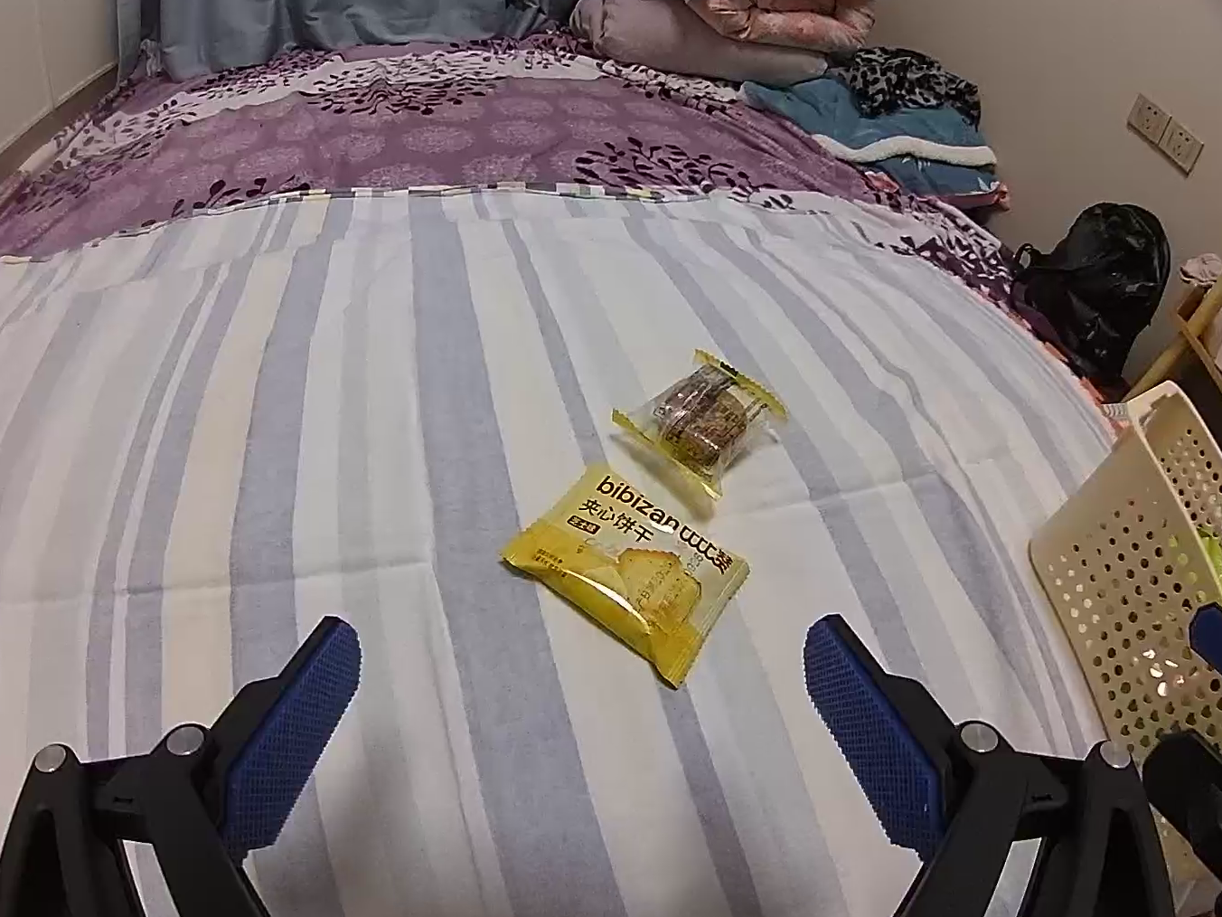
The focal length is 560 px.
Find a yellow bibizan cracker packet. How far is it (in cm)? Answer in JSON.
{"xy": [640, 570], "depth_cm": 19.3}
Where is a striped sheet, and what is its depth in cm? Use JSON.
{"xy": [168, 448], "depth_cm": 20.9}
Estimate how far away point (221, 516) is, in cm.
19.3
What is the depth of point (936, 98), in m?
0.822
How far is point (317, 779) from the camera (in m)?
0.143
